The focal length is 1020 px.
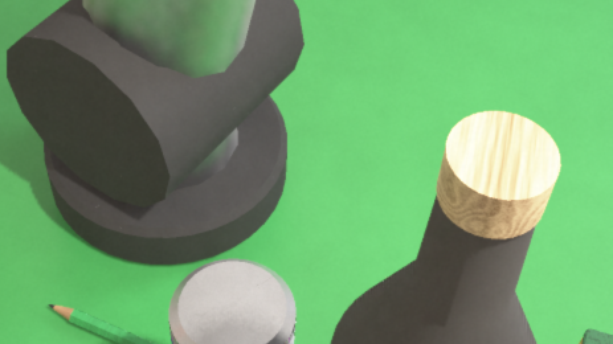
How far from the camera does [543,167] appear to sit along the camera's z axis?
0.263 m

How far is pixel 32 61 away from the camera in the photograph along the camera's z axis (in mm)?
520

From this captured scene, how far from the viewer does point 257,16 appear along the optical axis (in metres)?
0.541

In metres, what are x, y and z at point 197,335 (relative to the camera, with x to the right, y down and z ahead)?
(-0.044, 0.066, 0.416)

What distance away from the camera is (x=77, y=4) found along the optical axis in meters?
0.518

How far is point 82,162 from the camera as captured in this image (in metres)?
0.562

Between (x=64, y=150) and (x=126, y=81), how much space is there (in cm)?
9.5

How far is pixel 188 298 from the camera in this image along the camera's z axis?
16.81 inches

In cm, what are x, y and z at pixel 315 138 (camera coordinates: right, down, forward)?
(0.6, -2.2, 66.2)

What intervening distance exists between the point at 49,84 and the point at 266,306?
18.1 centimetres

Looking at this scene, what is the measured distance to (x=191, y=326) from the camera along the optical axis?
41.9 centimetres

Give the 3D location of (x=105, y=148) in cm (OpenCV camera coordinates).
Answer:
(-10.4, -1.2, 53.6)

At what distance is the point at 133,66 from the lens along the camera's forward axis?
0.494m

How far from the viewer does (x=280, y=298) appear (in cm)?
42.9
